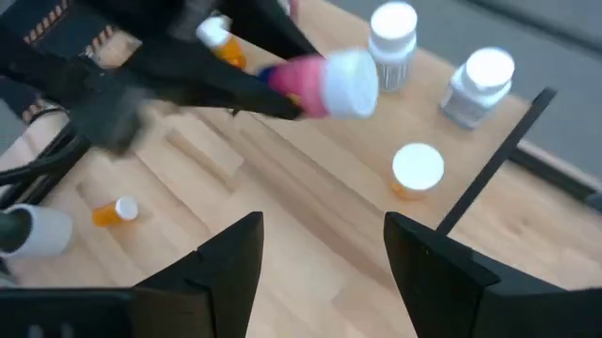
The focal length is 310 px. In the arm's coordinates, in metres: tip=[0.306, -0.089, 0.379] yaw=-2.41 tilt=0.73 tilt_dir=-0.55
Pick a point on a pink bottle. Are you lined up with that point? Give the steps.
Pink bottle: pixel (331, 84)
Spot straight below the gripper: (368, 265)
Offset right in the picture ≈ -0.002 m
Offset up in the picture ≈ 0.086 m
Picture right, in the arm's axes = (cos(yaw), sin(yaw)) = (cos(-2.41), sin(-2.41)) = (-0.744, -0.668)
Picture up, in the arm's axes = (-sin(yaw), cos(yaw)) = (0.668, -0.744)
Move = offset right × picture right + offset up × picture up = -0.002 × (-0.744, -0.668) + 0.086 × (0.668, -0.744) = (0.059, -0.063) m
Target = tip + move = (0.306, -0.089) + (0.059, -0.063) = (0.365, -0.152) m
Distance to move = √(0.059² + (-0.063)²) = 0.086 m
Lined up (within 0.02 m)? 0.086 ≥ 0.02, so no
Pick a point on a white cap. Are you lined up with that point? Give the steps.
White cap: pixel (350, 75)
Spot straight below the gripper: (368, 265)
Offset right in the picture ≈ 0.009 m (measured parallel to the ground, though from here the point appears left of the landing spot)
Offset up in the picture ≈ 0.088 m
Picture right, in the arm's axes = (cos(yaw), sin(yaw)) = (cos(-2.41), sin(-2.41)) = (-0.744, -0.668)
Picture up, in the arm's axes = (-sin(yaw), cos(yaw)) = (0.668, -0.744)
Move = offset right × picture right + offset up × picture up = 0.009 × (-0.744, -0.668) + 0.088 × (0.668, -0.744) = (0.052, -0.071) m
Target = tip + move = (0.306, -0.089) + (0.052, -0.071) = (0.358, -0.160) m
Distance to move = √(0.052² + (-0.071)²) = 0.088 m
Lined up (within 0.02 m)? 0.088 ≥ 0.02, so no
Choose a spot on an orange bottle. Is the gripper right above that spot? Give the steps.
Orange bottle: pixel (213, 34)
Spot straight below the gripper: (368, 265)
Offset right in the picture ≈ -0.160 m
Offset up in the picture ≈ 0.269 m
Picture right, in the arm's axes = (cos(yaw), sin(yaw)) = (cos(-2.41), sin(-2.41)) = (-0.744, -0.668)
Picture up, in the arm's axes = (-sin(yaw), cos(yaw)) = (0.668, -0.744)
Move = offset right × picture right + offset up × picture up = -0.160 × (-0.744, -0.668) + 0.269 × (0.668, -0.744) = (0.299, -0.093) m
Target = tip + move = (0.306, -0.089) + (0.299, -0.093) = (0.605, -0.182) m
Distance to move = √(0.299² + (-0.093)²) = 0.313 m
Lined up (within 0.02 m)? 0.313 ≥ 0.02, so no
